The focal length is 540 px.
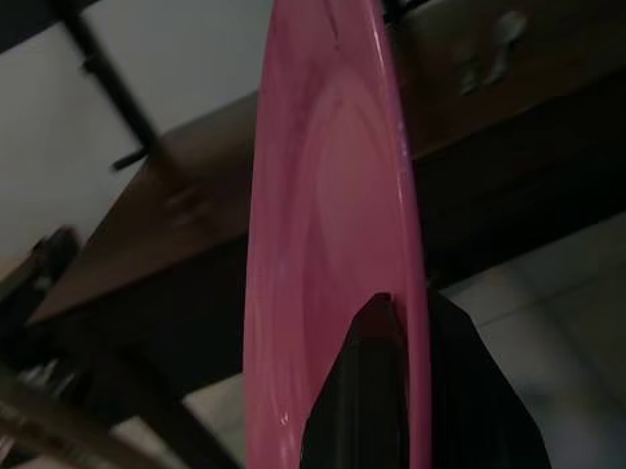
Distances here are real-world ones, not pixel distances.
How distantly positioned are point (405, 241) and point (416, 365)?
0.63 inches

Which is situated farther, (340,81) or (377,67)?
(340,81)

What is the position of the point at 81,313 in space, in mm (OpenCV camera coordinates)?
(-242, 83, 581)

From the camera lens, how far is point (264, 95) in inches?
7.61

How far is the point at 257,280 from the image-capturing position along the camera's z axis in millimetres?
211

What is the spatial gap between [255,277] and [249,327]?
20 millimetres

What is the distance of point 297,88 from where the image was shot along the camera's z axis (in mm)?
174

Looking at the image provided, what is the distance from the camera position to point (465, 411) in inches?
2.74

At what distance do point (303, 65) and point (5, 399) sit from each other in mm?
838

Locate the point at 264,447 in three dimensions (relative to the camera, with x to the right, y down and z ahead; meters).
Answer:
(-0.017, 0.076, 0.193)

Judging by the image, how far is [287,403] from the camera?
0.186 meters

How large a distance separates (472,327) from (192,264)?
49.1cm

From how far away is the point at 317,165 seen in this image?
171 mm

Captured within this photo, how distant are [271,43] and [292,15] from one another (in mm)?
21

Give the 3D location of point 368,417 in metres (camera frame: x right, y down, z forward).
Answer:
(0.007, 0.024, 0.070)

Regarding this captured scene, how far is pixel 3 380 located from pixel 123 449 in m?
0.212

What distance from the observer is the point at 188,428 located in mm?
717

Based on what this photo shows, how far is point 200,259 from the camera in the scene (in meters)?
0.551

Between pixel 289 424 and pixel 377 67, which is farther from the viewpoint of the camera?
pixel 289 424

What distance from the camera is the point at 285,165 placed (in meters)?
0.194
